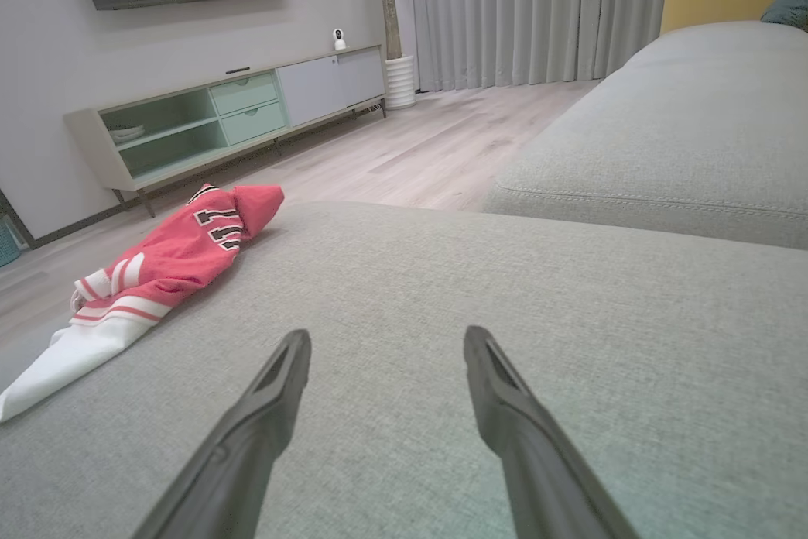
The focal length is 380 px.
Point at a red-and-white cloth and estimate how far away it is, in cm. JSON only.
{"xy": [124, 296], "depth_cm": 27.3}
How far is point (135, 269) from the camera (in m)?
0.282
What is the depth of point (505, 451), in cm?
7.8
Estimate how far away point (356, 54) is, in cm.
255.5
